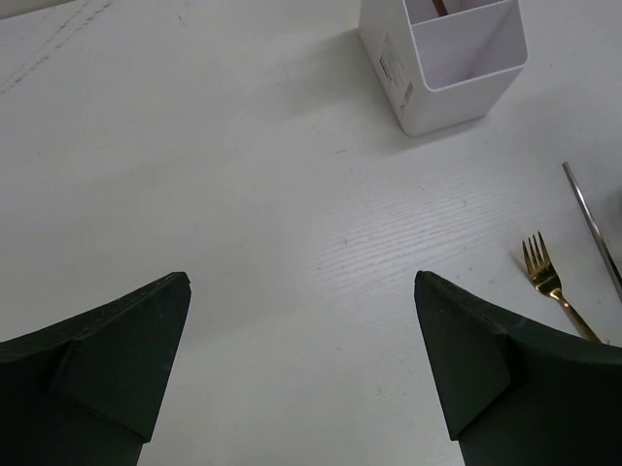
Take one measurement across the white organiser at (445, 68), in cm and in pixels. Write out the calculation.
Real size ~ 12.9 cm
Edges: (375, 67), (522, 67)
Size in pixels = 522 - 375 = 147 px
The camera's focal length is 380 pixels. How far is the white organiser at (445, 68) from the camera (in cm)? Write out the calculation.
Depth = focal length * real size / size in pixels = 380 * 12.9 / 147 = 33.3 cm
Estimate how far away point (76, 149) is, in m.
0.36
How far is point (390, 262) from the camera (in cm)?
33.0
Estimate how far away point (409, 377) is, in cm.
30.3
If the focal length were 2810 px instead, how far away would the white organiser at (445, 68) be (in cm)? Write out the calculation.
Depth = focal length * real size / size in pixels = 2810 * 12.9 / 147 = 246.6 cm
